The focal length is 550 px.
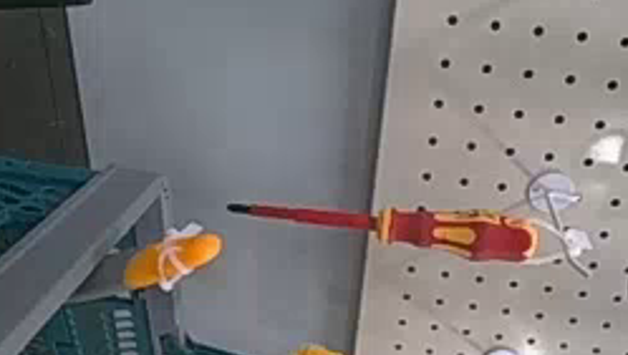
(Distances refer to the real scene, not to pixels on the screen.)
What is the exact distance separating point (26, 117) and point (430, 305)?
357 millimetres

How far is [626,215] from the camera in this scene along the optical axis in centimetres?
39.9

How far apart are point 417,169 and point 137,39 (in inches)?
9.66

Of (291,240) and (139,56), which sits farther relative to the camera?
(291,240)

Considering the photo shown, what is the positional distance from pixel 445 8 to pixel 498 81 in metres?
0.063

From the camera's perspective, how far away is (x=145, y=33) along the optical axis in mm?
452

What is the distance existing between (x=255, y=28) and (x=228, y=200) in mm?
156

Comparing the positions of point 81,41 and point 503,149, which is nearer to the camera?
point 503,149

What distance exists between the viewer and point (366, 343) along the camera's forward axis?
50.1 cm

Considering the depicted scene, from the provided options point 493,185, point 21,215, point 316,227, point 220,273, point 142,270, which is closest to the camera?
point 142,270

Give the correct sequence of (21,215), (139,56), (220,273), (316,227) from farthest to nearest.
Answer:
(220,273)
(316,227)
(139,56)
(21,215)

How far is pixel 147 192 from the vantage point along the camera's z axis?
11.24 inches

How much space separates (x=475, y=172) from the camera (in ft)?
1.347

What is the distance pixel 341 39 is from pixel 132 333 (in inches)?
10.10

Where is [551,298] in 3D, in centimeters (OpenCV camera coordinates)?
(20.1, 10.3, 44.2)

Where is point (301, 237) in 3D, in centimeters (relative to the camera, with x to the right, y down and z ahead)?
(-1.1, 5.6, 50.1)

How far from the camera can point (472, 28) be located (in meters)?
0.370

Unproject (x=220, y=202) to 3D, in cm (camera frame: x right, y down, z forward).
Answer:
(-8.3, 2.4, 50.6)

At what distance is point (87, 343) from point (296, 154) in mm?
213

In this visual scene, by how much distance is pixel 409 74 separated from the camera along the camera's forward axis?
39.2cm

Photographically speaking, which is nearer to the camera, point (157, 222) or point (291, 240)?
point (157, 222)

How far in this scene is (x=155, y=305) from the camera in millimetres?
344

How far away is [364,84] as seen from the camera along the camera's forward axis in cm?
43.0
